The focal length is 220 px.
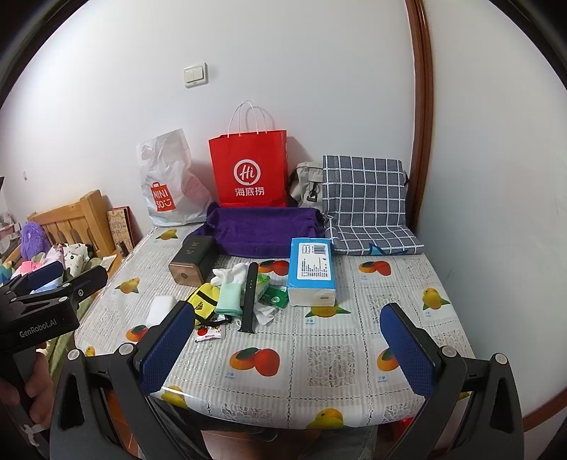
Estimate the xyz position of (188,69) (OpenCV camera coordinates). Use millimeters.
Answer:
(-353, -608, 536)

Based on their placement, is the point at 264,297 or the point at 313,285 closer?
the point at 313,285

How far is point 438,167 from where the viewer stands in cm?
58.7

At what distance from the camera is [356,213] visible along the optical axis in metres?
0.623

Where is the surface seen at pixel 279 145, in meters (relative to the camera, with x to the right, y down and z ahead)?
(-0.025, -0.279, 0.598)

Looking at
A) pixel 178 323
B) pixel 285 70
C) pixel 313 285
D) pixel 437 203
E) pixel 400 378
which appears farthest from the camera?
pixel 437 203

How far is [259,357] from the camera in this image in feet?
1.066

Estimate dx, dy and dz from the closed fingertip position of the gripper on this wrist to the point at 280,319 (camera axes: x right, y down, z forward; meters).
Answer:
(-0.015, 0.110, 0.260)

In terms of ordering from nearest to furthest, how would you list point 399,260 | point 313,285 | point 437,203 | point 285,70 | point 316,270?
point 313,285
point 316,270
point 399,260
point 285,70
point 437,203

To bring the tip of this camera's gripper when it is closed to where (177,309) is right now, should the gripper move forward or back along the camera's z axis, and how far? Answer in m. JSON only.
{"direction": "back", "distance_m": 0.036}

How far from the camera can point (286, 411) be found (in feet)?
0.809

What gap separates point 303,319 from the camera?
15.30 inches

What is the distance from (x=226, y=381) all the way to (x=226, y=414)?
58 mm

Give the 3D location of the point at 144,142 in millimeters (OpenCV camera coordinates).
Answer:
(-434, -296, 507)

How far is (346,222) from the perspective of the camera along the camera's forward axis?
630mm

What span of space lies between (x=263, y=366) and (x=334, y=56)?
86.8 cm

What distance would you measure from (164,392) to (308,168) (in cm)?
67.5

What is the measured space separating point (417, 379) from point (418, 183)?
823mm

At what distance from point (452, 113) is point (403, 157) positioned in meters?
0.278

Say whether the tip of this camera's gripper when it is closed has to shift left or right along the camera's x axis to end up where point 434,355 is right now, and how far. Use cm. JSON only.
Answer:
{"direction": "right", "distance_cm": 5.4}

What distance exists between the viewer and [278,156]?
0.617 metres

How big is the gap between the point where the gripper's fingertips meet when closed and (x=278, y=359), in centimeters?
25.1

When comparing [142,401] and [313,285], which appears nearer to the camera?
[142,401]

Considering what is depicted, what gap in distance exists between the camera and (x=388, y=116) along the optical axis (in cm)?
62.5

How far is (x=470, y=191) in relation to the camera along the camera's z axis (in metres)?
0.436

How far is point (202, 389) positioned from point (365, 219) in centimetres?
59.5

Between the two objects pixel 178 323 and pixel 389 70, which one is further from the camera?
pixel 389 70
